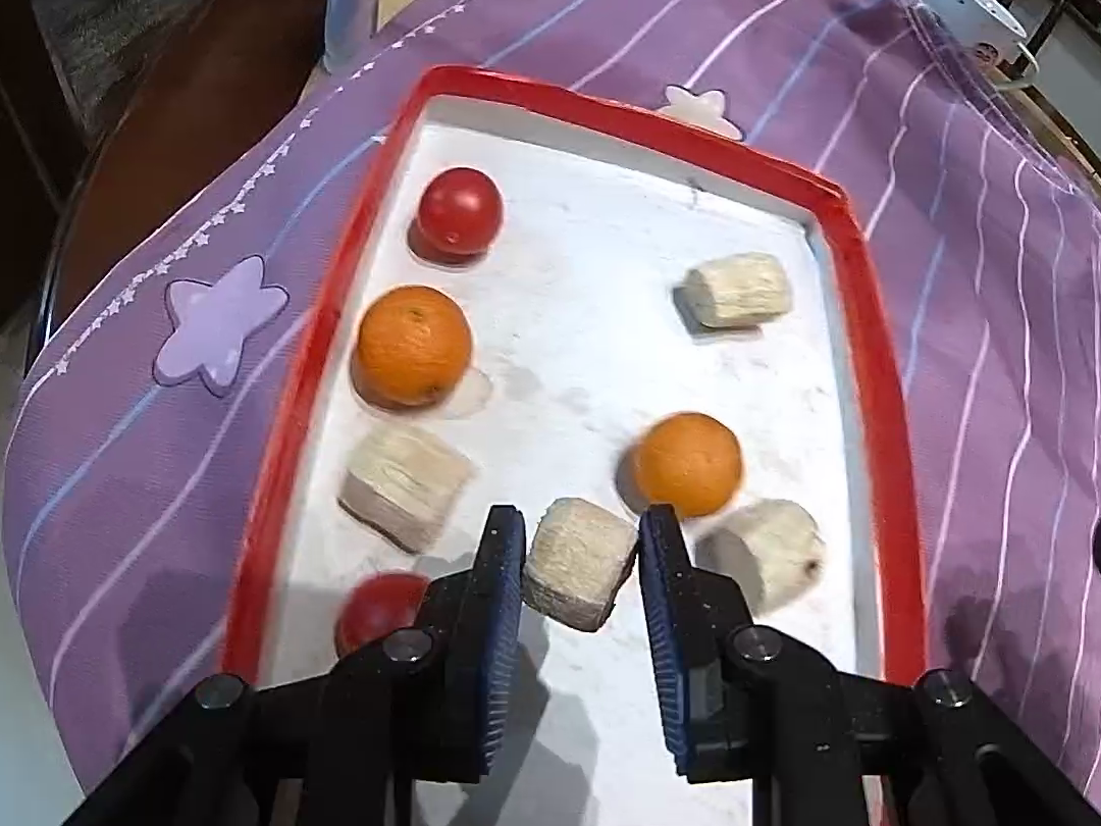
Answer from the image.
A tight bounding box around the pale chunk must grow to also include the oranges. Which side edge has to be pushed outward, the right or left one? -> left
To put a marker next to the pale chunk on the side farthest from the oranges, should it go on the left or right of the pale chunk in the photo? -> right
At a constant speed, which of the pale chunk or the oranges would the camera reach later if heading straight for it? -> the oranges
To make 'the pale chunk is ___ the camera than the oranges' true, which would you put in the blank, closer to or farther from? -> closer to
